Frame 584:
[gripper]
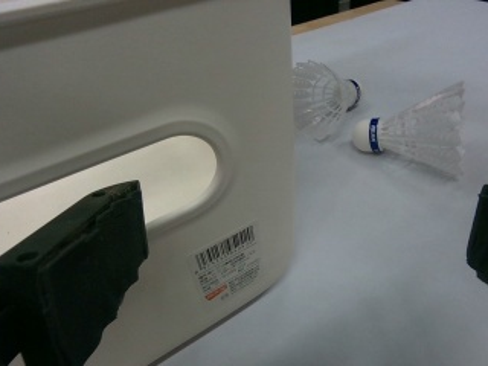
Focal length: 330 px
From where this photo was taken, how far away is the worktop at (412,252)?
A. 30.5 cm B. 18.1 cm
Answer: B. 18.1 cm
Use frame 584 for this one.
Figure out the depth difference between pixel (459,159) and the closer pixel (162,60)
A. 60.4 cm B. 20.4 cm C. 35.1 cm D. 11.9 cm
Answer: D. 11.9 cm
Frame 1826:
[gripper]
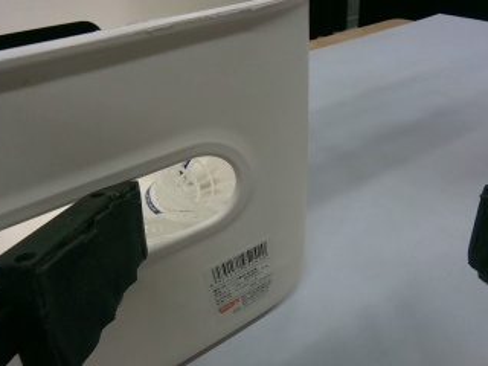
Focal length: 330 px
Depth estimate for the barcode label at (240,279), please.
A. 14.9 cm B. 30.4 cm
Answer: A. 14.9 cm
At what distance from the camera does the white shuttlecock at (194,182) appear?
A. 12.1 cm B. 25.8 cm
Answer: B. 25.8 cm
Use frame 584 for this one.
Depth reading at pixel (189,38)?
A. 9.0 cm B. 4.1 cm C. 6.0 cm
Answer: A. 9.0 cm
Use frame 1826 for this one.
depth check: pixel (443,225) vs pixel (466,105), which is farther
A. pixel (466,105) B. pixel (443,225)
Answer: A. pixel (466,105)
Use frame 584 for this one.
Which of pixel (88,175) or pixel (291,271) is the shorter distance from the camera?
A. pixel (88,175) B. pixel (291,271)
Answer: B. pixel (291,271)
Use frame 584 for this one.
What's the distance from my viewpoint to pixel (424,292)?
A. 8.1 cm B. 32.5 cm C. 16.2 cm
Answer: C. 16.2 cm
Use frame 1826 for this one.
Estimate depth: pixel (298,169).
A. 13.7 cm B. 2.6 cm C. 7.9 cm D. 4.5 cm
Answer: A. 13.7 cm
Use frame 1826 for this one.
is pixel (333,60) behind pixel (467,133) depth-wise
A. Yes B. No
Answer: A. Yes
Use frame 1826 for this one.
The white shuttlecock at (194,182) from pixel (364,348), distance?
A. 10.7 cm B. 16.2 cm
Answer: B. 16.2 cm
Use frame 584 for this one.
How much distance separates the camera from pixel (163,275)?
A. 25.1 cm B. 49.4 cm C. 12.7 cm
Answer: C. 12.7 cm
